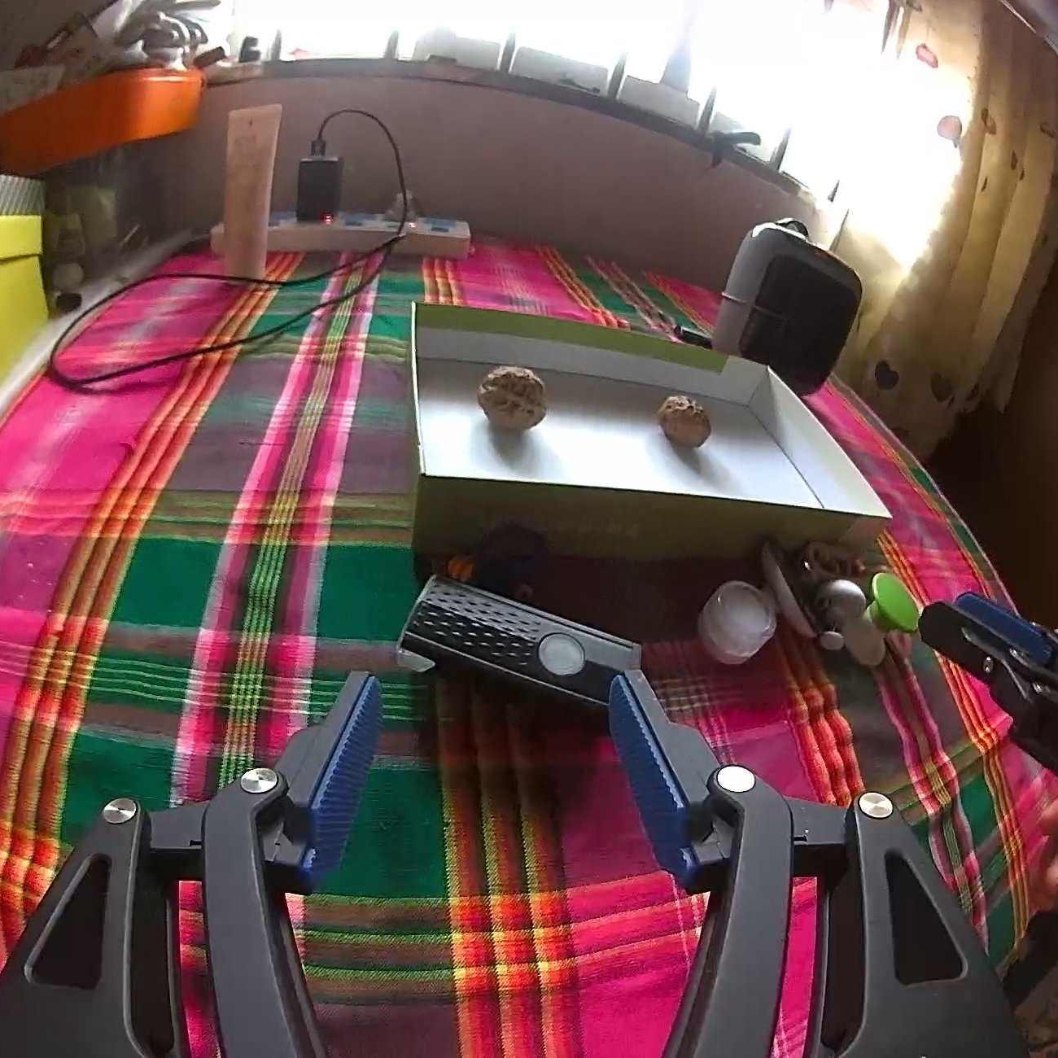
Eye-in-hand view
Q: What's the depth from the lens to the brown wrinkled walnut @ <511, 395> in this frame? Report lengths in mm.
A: 214
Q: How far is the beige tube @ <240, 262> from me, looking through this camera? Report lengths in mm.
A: 303
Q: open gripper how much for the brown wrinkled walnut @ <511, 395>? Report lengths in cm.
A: 3.0
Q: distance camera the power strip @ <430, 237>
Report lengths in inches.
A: 15.6
